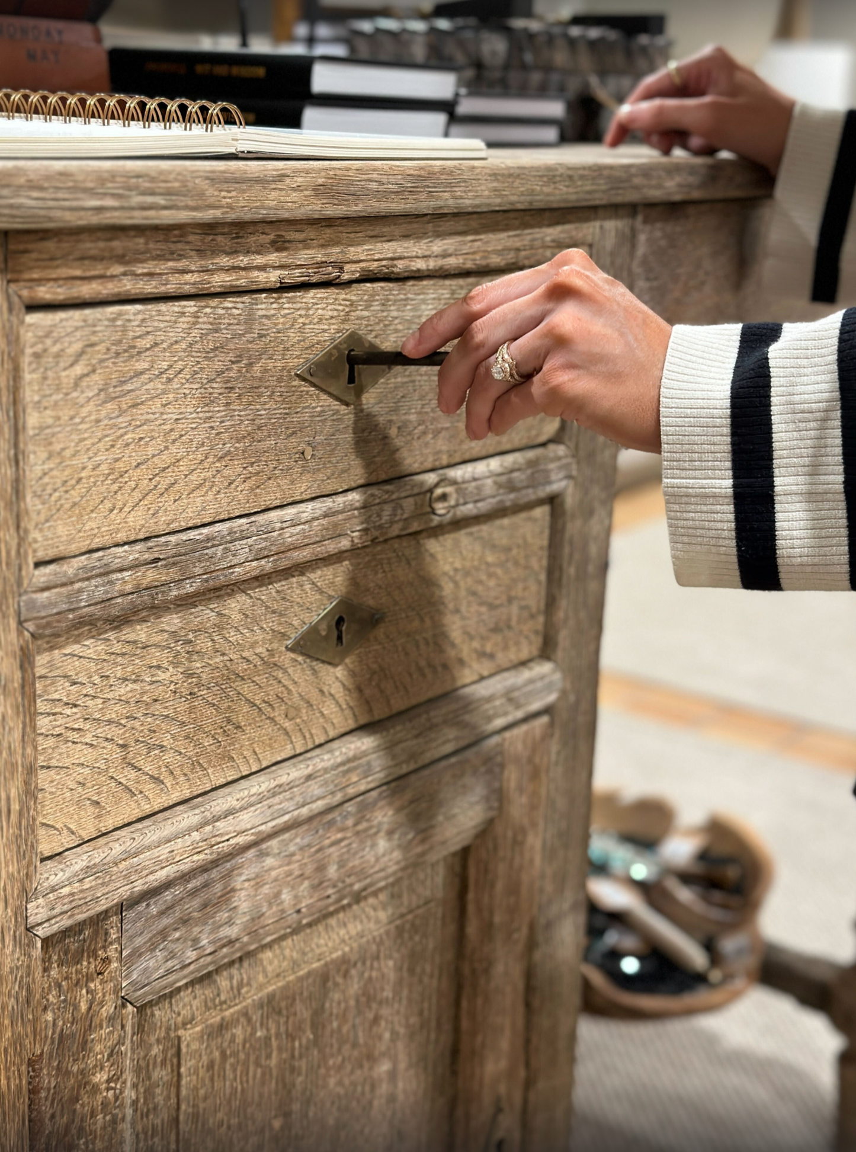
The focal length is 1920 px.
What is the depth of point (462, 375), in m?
1.248
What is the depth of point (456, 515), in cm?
134.6
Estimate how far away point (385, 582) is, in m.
1.315
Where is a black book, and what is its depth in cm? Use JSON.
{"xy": [272, 76], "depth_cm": 133.5}
